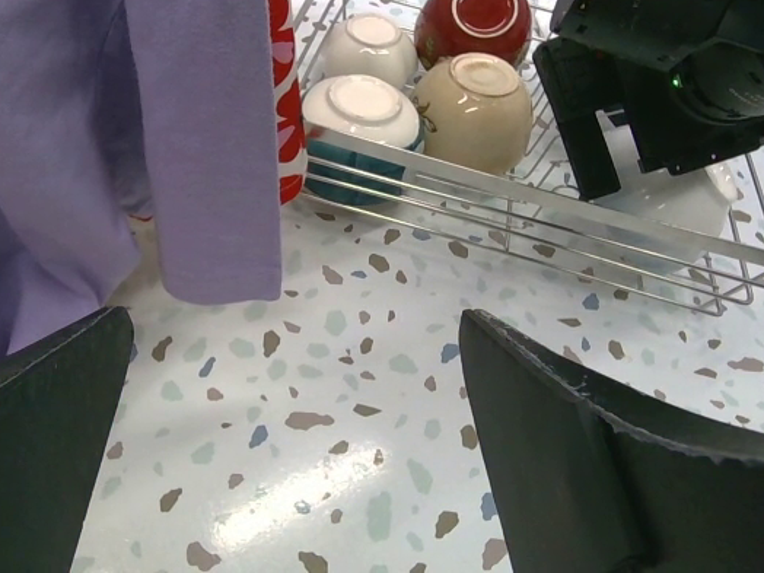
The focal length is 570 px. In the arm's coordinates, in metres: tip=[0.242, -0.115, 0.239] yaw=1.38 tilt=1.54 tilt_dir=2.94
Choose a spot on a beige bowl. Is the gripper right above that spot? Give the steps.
Beige bowl: at (473, 99)
Spot straight below the gripper: (265, 526)
Gap right in the image ~ 0.147 m
Gap up in the image ~ 0.295 m
Image right, in the arm's axes = (cos(yaw), sin(yaw)) = (cos(1.38), sin(1.38)) = (0.190, 0.982)
Image up, in the arm's axes = (-sin(yaw), cos(yaw)) = (-0.982, 0.190)
Move = gap right * image right + gap up * image up = 0.147 * (0.190, 0.982) + 0.295 * (-0.982, 0.190) = (-0.262, 0.200) m
Target = tip + move = (0.242, -0.115) + (-0.262, 0.200) = (-0.020, 0.085) m
Length of the move = sqrt((-0.262)**2 + 0.200**2) = 0.330 m
Lined up (within 0.02 m)? 0.330 >= 0.02, so no
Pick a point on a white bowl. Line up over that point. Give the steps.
White bowl: at (366, 44)
Spot straight below the gripper: (265, 526)
Gap right in the image ~ 0.068 m
Gap up in the image ~ 0.390 m
Image right, in the arm's axes = (cos(yaw), sin(yaw)) = (cos(1.38), sin(1.38)) = (0.190, 0.982)
Image up, in the arm's axes = (-sin(yaw), cos(yaw)) = (-0.982, 0.190)
Move = gap right * image right + gap up * image up = 0.068 * (0.190, 0.982) + 0.390 * (-0.982, 0.190) = (-0.370, 0.141) m
Target = tip + move = (0.242, -0.115) + (-0.370, 0.141) = (-0.128, 0.026) m
Length of the move = sqrt((-0.370)**2 + 0.141**2) = 0.396 m
Already lined up (within 0.02 m)? 0.396 >= 0.02, so no
